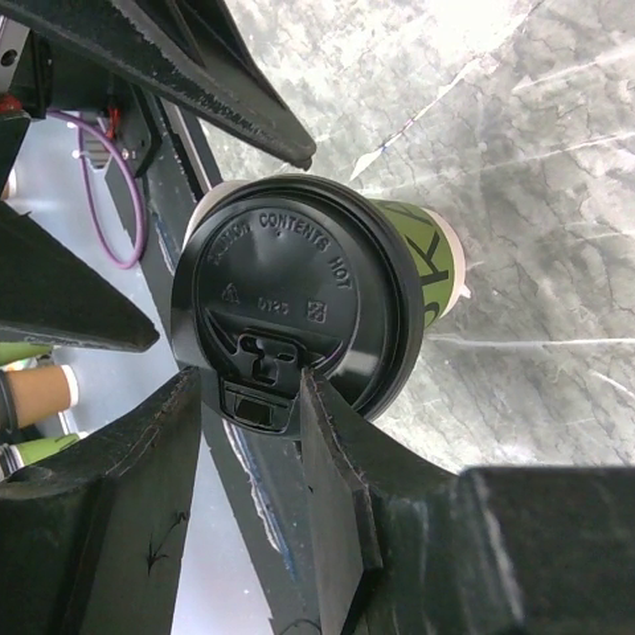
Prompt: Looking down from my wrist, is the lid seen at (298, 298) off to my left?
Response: no

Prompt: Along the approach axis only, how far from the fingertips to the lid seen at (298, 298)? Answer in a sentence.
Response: The axial distance from the jaws to the lid seen at (298, 298) is 1.0 in.

